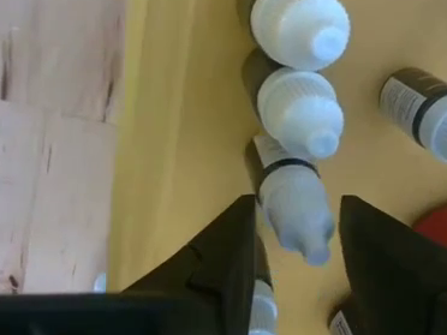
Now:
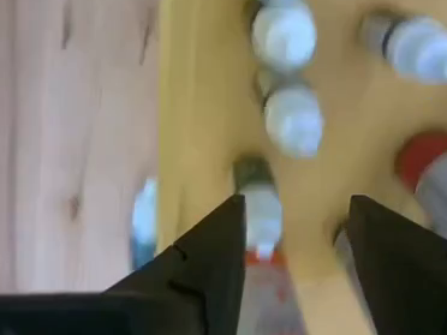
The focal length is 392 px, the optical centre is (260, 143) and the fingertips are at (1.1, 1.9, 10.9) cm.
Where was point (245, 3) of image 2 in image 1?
[249, 54]
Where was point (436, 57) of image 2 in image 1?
out of view
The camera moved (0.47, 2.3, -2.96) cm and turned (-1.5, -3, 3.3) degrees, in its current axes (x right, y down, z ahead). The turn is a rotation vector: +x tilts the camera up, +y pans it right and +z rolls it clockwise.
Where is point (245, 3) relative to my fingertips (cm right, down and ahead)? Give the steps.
Same point in image 1: (249, 54)
Lens distortion: small
Without the rotation = (249, 54) rotated by (1.5, 3, -3.3) degrees = (264, 43)
Parallax in y = 43 - 3 = 40 px
Pixels from centre = 43 - 143 = -100 px
Depth = (focal length · move down - pixels from centre · move ahead) / parallax = (392 · 2.3 - (-100) · (-2.96)) / 40 = (901.6 - 296) / 40 = 605.6 / 40 = 15.1 cm
Right of the camera = (x - centre x) · depth / focal length = (245 - 260) · 15.1 / 392 = -0.6 cm
Down from the camera = (y - centre y) · depth / focal length = (3 - 143) · 15.1 / 392 = -5.4 cm
From the fingertips = (right, down, depth) - fingertips = (-0.6, -5.4, 15.1) - (1.1, 1.9, 10.9) = (-1.7, -7.3, 4.2) cm
Between the fingers? no
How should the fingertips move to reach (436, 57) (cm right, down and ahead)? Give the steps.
Same point in image 1: out of view, so can't triangulate
Depth ≈ 12.6 cm
Right of the camera = (x - centre x) · depth / focal length = (436 - 260) · 12.6 / 392 = 5.7 cm
Down from the camera = (y - centre y) · depth / focal length = (57 - 143) · 12.6 / 392 = -2.8 cm
From the fingertips = (right, down, depth) - fingertips = (5.7, -2.8, 12.6) - (1.1, 1.9, 10.9) = (4.6, -4.7, 1.7) cm
Between the fingers? no
